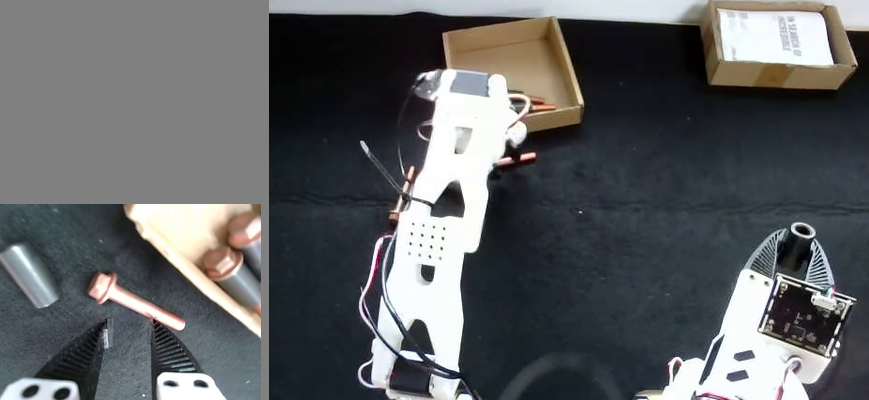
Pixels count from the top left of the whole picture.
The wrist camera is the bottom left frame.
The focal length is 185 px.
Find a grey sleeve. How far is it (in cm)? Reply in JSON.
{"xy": [30, 273], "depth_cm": 10.2}
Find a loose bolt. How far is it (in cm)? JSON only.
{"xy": [134, 300], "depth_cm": 12.3}
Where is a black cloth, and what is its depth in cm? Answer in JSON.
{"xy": [49, 339], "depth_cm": 13.9}
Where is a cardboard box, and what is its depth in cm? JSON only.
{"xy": [183, 249], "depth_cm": 11.7}
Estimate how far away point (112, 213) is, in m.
0.101
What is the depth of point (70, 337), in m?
0.139
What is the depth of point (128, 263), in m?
0.115
